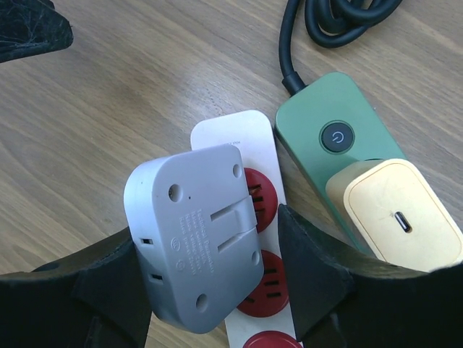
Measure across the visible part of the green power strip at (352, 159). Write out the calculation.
True size: about 4.7 cm
Edge pixels: (313, 187), (390, 134)
Size in the image = sqrt((390 - 313)^2 + (187 - 134)^2) = 93 px
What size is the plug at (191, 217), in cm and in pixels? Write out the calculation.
True size: about 6.7 cm
Edge pixels: (176, 154), (218, 324)
Size in the image = sqrt((218 - 176)^2 + (324 - 154)^2) = 175 px
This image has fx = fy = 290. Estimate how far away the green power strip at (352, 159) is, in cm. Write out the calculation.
Depth = focal length * true size / size in the image = 290 * 4.7 / 93 = 14.7 cm
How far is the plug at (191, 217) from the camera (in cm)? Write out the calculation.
Depth = focal length * true size / size in the image = 290 * 6.7 / 175 = 11.1 cm
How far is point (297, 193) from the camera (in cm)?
17.9
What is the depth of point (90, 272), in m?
0.070
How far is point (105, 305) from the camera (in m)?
0.076
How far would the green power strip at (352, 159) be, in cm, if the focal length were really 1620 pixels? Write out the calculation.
Depth = focal length * true size / size in the image = 1620 * 4.7 / 93 = 81.9 cm
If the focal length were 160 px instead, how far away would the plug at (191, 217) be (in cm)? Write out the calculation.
Depth = focal length * true size / size in the image = 160 * 6.7 / 175 = 6.1 cm
